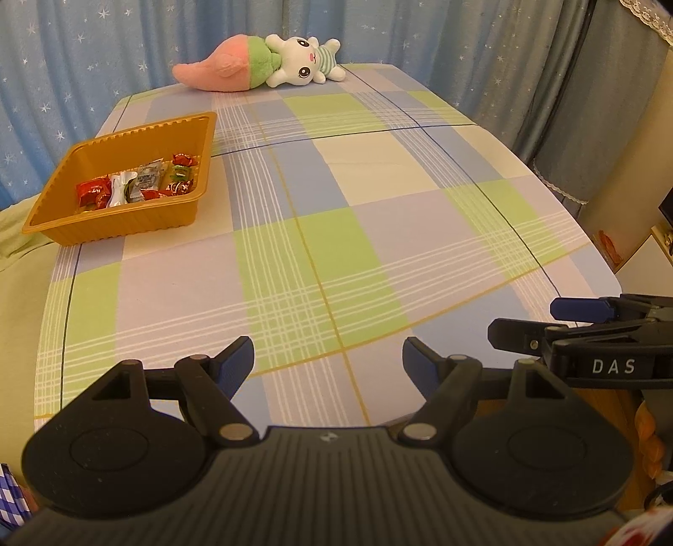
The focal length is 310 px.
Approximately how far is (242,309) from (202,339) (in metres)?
0.050

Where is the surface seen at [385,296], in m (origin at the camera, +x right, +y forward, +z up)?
(0.059, 0.321, -0.031)

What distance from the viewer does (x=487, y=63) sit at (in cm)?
98.0

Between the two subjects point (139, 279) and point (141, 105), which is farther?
point (141, 105)

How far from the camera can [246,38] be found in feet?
1.752

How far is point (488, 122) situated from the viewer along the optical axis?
124.1cm

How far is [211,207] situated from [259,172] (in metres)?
0.093

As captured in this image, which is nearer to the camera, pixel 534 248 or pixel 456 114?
pixel 534 248

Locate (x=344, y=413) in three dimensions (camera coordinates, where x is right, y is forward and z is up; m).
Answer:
(0.013, 0.247, -0.126)

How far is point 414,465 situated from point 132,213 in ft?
1.192

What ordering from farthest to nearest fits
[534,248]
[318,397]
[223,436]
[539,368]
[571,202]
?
[571,202] > [534,248] > [318,397] > [539,368] > [223,436]

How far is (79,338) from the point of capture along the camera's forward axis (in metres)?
0.257

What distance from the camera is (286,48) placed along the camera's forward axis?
1.850 ft

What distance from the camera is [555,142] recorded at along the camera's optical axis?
1084 mm

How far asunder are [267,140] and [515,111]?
1.271 meters

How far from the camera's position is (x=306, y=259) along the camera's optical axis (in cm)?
34.4

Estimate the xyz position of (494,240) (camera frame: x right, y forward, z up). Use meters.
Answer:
(0.222, 0.380, 0.035)

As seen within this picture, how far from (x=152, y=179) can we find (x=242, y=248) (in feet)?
0.612

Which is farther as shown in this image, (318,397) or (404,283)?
(404,283)

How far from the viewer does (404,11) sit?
750 millimetres

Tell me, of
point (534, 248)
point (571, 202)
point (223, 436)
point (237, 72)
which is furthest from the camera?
point (571, 202)

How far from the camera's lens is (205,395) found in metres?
0.073

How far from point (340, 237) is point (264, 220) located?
9.5 cm
